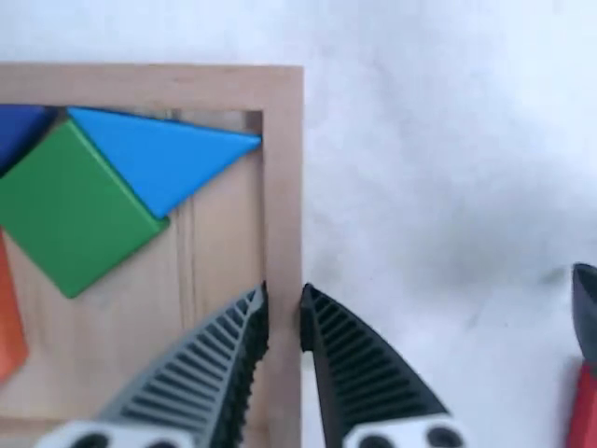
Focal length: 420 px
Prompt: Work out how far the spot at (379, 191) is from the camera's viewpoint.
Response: 139 millimeters, roughly.

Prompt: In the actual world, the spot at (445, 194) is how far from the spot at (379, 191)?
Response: Estimated: 22 millimeters.

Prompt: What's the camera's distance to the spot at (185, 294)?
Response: Roughly 150 millimeters from the viewpoint.

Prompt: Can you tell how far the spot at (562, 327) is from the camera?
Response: Somewhere near 156 millimeters.

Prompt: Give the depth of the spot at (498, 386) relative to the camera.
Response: Estimated at 162 millimeters.

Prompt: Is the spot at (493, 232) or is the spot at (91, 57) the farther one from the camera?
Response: Farther: the spot at (493, 232)

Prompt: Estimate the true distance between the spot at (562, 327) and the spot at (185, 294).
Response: Straight line: 138 millimeters.

